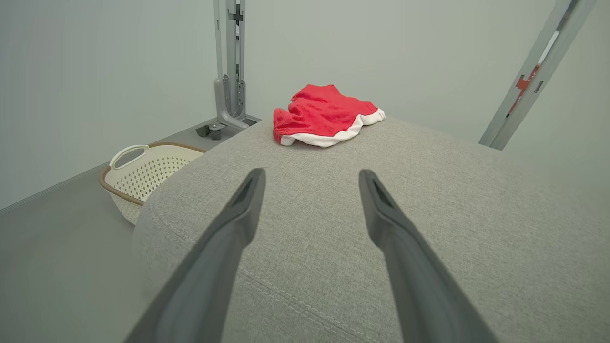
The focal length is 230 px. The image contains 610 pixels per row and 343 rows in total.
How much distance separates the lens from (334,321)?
0.648ft

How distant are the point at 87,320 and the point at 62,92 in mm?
524

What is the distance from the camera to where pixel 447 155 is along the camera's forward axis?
0.402 metres

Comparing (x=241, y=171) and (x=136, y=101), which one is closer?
(x=241, y=171)

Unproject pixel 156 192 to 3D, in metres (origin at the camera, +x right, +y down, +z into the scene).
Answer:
(-0.187, 0.036, 0.290)

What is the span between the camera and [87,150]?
63.5 centimetres

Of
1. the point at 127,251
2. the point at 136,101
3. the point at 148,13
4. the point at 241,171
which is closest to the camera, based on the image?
the point at 241,171

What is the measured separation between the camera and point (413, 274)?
0.061 metres

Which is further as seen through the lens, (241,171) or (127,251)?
(127,251)

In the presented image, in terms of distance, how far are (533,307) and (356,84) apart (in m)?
0.783

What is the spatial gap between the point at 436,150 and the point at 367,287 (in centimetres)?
29.9

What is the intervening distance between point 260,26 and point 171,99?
1.462 feet

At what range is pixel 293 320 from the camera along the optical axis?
0.677 feet

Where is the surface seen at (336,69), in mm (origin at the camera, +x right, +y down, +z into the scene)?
(116, -351, 865)

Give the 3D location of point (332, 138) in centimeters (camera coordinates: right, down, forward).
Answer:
(4.4, -4.1, 37.2)

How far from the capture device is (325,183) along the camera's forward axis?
0.303 m

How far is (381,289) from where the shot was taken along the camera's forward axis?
21.0cm

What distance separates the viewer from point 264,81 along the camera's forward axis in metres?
1.022

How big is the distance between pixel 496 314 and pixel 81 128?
0.904 meters

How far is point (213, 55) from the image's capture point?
0.925 metres

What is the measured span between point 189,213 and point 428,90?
0.794m

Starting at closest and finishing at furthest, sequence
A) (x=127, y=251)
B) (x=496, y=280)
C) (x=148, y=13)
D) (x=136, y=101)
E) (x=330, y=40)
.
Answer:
1. (x=496, y=280)
2. (x=127, y=251)
3. (x=148, y=13)
4. (x=136, y=101)
5. (x=330, y=40)
